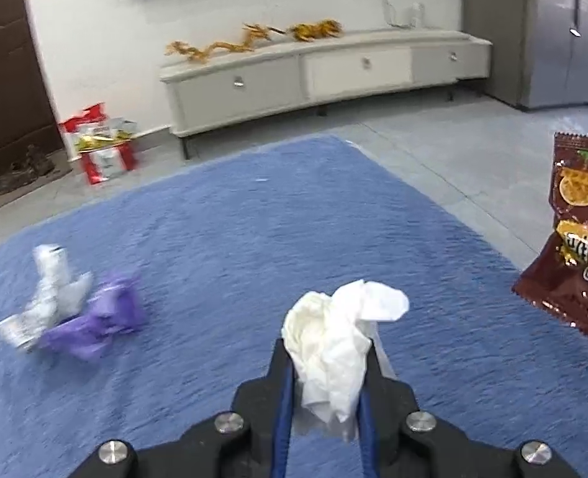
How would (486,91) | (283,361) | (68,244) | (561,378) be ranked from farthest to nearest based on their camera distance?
1. (486,91)
2. (68,244)
3. (561,378)
4. (283,361)

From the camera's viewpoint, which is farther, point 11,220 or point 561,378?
point 11,220

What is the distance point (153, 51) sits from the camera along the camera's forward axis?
1.612m

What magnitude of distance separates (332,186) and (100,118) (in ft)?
5.069

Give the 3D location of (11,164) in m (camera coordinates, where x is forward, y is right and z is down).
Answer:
(1.907, -1.811, -0.484)

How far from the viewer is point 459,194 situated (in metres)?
1.214

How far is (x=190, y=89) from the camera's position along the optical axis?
60.33 inches

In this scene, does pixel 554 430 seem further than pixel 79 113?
No

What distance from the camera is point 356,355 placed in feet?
0.339

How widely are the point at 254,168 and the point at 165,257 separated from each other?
0.582ft

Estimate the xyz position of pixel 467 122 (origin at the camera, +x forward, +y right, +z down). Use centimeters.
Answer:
(173.4, 87.4, -60.2)

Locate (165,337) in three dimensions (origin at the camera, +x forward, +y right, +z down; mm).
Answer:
(288, -104, 78)

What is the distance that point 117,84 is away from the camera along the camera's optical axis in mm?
1639

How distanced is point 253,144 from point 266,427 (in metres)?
1.730

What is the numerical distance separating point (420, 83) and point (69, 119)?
179.9 cm

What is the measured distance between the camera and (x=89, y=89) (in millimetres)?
1606

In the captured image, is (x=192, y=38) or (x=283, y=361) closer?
(x=283, y=361)

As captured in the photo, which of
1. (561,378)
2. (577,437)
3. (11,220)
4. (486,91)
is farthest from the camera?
(486,91)

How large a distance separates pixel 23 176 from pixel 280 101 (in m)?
1.626

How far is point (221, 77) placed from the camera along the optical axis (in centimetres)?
155.2

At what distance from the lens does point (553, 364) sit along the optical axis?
0.215m

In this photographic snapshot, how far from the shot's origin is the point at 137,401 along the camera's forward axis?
243 mm

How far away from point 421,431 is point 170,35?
6.381 feet
